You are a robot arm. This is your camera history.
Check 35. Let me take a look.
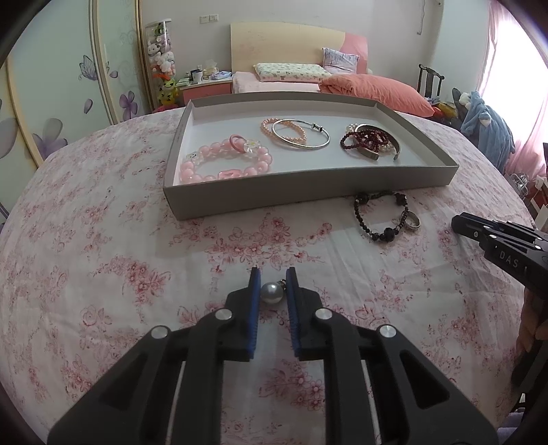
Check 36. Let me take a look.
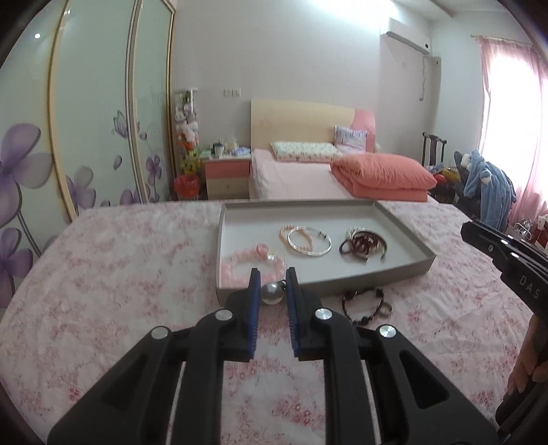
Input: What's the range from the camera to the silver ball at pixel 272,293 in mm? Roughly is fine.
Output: 119 millimetres
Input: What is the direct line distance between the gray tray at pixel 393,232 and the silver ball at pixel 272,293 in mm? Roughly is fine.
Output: 341 millimetres
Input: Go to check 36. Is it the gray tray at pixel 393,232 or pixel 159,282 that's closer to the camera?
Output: pixel 159,282
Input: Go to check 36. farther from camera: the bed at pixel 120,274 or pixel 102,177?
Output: pixel 102,177
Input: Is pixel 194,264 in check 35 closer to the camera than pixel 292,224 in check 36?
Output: yes
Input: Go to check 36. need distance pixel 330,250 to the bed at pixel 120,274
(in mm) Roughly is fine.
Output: 331 millimetres
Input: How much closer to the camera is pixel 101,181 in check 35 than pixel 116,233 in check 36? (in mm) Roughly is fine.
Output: 147 millimetres
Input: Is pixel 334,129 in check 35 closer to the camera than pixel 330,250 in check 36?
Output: yes
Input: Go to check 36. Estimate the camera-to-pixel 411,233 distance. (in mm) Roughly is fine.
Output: 318 millimetres
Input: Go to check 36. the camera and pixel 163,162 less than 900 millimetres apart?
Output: no
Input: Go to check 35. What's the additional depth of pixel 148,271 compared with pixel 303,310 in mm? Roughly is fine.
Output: 49 millimetres
